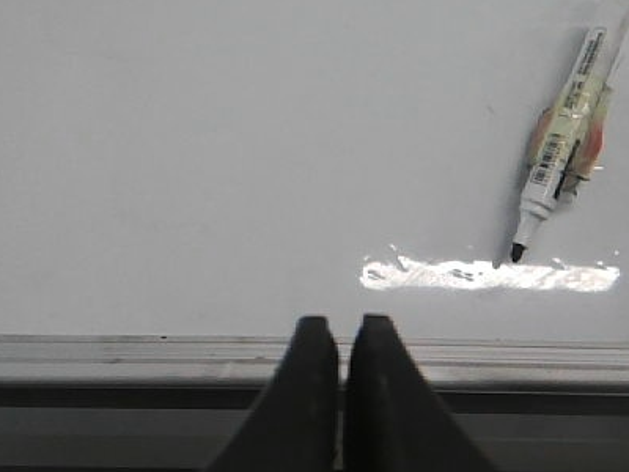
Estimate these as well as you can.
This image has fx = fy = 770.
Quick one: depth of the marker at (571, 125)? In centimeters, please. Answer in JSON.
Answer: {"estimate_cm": 32.2}
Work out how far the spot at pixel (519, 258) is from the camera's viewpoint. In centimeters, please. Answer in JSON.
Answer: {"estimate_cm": 32.7}
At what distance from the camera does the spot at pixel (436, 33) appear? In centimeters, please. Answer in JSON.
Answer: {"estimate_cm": 35.2}
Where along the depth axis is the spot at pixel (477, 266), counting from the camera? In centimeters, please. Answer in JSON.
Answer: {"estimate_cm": 33.9}
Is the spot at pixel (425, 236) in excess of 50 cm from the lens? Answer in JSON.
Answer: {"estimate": false}
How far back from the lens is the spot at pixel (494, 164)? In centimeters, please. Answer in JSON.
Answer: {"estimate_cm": 34.4}
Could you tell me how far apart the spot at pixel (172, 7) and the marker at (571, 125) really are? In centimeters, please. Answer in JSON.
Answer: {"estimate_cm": 18.8}
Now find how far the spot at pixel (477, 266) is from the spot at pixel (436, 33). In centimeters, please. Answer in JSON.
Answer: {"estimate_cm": 10.9}
